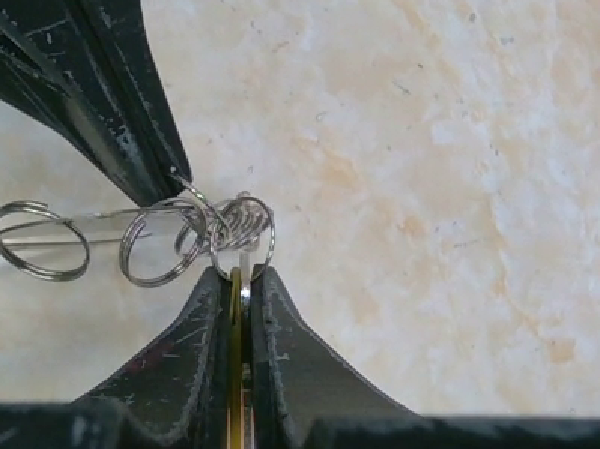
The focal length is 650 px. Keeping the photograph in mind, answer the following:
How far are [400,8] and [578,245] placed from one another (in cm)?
16.7

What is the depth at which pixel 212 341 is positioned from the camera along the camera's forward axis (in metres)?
0.10

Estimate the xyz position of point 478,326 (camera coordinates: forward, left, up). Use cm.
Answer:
(34.0, -9.0, -5.2)

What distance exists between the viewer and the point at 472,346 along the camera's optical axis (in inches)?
13.25

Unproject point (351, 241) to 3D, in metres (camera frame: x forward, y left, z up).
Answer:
(0.313, -0.024, -0.007)

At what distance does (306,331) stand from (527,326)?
0.911ft

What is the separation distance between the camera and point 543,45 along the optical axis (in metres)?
0.38

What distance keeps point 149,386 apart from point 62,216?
0.634ft

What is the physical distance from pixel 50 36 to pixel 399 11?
0.867 feet

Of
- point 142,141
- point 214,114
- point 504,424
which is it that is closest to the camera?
point 504,424

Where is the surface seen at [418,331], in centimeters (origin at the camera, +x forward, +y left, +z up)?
(32.4, -5.7, -5.2)

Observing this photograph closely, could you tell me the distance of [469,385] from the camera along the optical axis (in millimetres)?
333

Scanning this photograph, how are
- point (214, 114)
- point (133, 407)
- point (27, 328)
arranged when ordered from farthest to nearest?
point (214, 114) > point (27, 328) > point (133, 407)

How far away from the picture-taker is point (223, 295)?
0.12 metres

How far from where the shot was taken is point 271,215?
0.28 m

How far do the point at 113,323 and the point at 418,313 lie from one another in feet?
0.48

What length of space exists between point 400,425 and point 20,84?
134 mm

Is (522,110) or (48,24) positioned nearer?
(48,24)

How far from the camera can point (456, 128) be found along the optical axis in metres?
0.35

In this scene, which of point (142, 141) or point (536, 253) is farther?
point (536, 253)

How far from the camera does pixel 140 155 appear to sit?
0.450ft

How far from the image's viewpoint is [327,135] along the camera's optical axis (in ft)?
1.03

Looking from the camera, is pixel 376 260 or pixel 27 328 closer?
pixel 27 328
